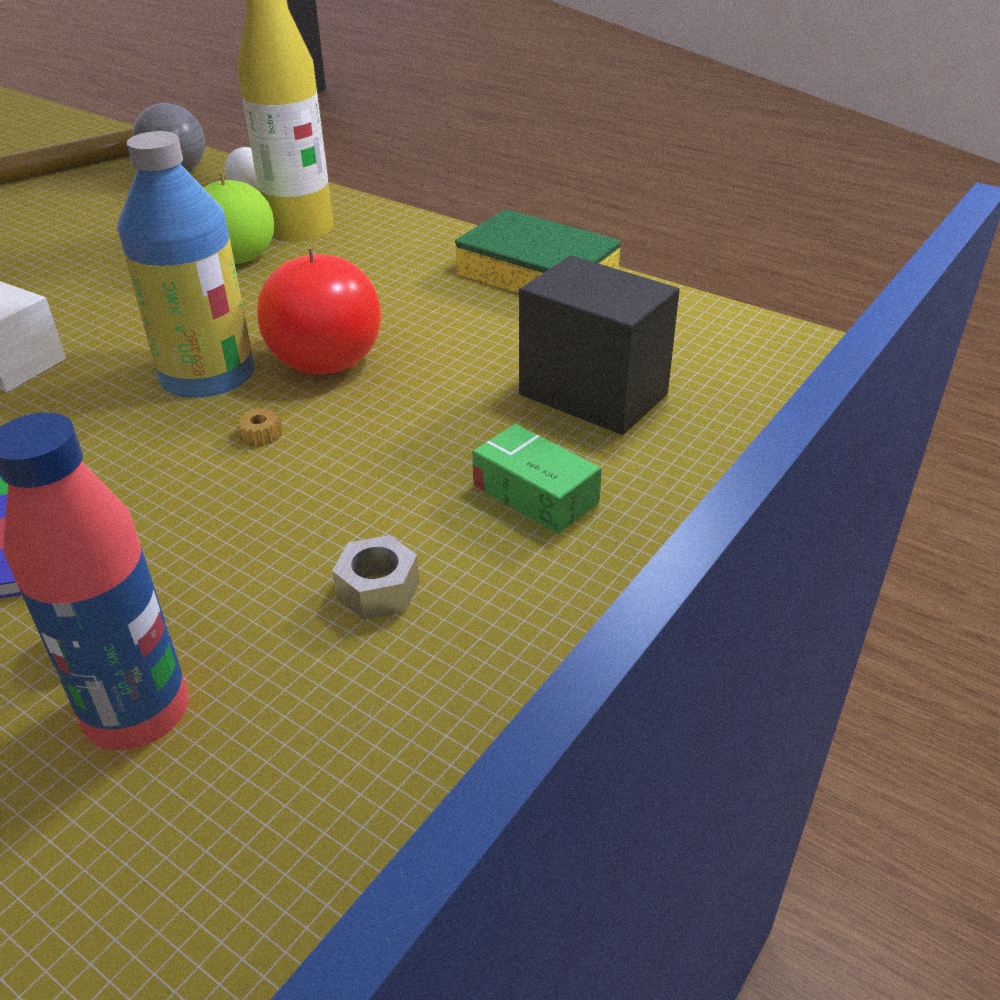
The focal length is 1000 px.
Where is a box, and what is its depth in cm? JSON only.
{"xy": [537, 477], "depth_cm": 55.8}
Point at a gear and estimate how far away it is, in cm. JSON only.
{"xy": [259, 427], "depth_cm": 62.6}
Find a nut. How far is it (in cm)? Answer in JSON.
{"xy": [373, 563], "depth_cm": 53.2}
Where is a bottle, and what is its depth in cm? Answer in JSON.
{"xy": [87, 587], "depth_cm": 39.1}
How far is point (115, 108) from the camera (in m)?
3.632
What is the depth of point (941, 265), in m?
0.547
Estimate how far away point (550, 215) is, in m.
2.857
